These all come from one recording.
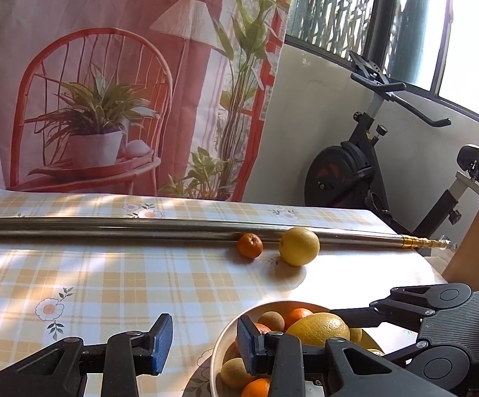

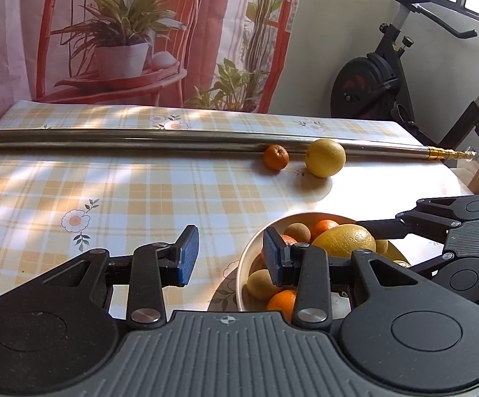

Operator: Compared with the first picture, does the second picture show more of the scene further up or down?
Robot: down
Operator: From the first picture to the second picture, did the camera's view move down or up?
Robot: down
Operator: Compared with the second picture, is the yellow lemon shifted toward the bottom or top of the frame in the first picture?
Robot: bottom
